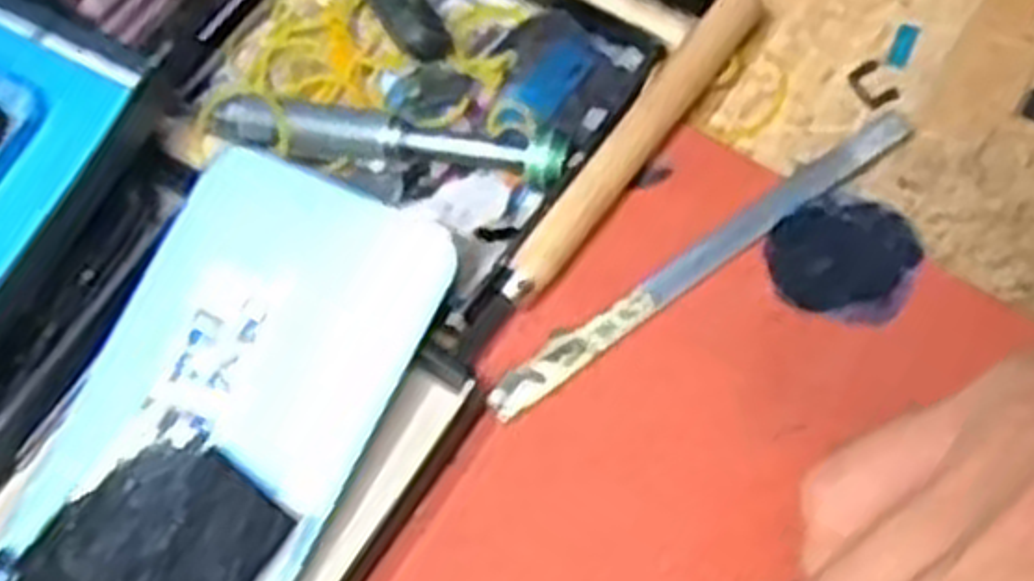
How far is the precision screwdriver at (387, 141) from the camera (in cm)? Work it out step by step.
Opposite edges: (206, 121), (565, 161)
True span across the line of sight ≈ 9.6 cm
Span in the image = sqrt((565 - 206)^2 + (161 - 121)^2) = 361 px
Focal length ≈ 1440 px
Depth = focal length * true span / span in the image = 1440 * 9.6 / 361 = 38.3 cm
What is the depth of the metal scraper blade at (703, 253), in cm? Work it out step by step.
Opposite edges: (490, 411), (903, 116)
True span across the line of sight ≈ 12.9 cm
Span in the image = sqrt((903 - 490)^2 + (411 - 116)^2) = 508 px
Depth = focal length * true span / span in the image = 1440 * 12.9 / 508 = 36.6 cm
